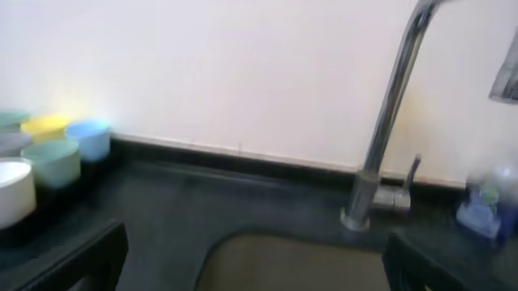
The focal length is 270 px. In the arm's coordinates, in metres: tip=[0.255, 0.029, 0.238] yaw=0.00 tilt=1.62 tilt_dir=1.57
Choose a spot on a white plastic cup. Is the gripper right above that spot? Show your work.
White plastic cup: at (17, 182)
Where the gripper would land: below the picture
Error right in the picture ≈ -0.305 m
Error up in the picture ≈ 0.205 m
Picture right, in the arm's axes = (cos(yaw), sin(yaw)) = (cos(0.00), sin(0.00)) = (1.000, 0.000)
Picture up, in the arm's axes = (-sin(yaw), cos(yaw)) = (0.000, 1.000)
Move = error right · picture right + error up · picture up = -0.305 · (1.000, 0.000) + 0.205 · (0.000, 1.000) = (-0.305, 0.205) m
Goal = tip + move = (0.255, 0.029) + (-0.305, 0.205) = (-0.050, 0.234) m
Length of the move = √((-0.305)² + 0.205²) = 0.367 m
Lined up (within 0.02 m)? 0.367 ≥ 0.02, so no
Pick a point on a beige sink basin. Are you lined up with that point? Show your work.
Beige sink basin: at (263, 263)
Where the gripper would land: below the picture
Error right in the picture ≈ 0.019 m
Error up in the picture ≈ 0.183 m
Picture right, in the arm's axes = (cos(yaw), sin(yaw)) = (cos(0.00), sin(0.00)) = (1.000, 0.000)
Picture up, in the arm's axes = (-sin(yaw), cos(yaw)) = (0.000, 1.000)
Move = error right · picture right + error up · picture up = 0.019 · (1.000, 0.000) + 0.183 · (0.000, 1.000) = (0.019, 0.183) m
Goal = tip + move = (0.255, 0.029) + (0.019, 0.183) = (0.274, 0.212) m
Length of the move = √(0.019² + 0.183²) = 0.184 m
Lined up (within 0.02 m)? 0.184 ≥ 0.02, so no
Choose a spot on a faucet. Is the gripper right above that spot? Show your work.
Faucet: at (371, 195)
Where the gripper would land: below the picture
Error right in the picture ≈ 0.180 m
Error up in the picture ≈ 0.262 m
Picture right, in the arm's axes = (cos(yaw), sin(yaw)) = (cos(0.00), sin(0.00)) = (1.000, 0.000)
Picture up, in the arm's axes = (-sin(yaw), cos(yaw)) = (0.000, 1.000)
Move = error right · picture right + error up · picture up = 0.180 · (1.000, 0.000) + 0.262 · (0.000, 1.000) = (0.180, 0.262) m
Goal = tip + move = (0.255, 0.029) + (0.180, 0.262) = (0.435, 0.291) m
Length of the move = √(0.180² + 0.262²) = 0.318 m
Lined up (within 0.02 m)? 0.318 ≥ 0.02, so no
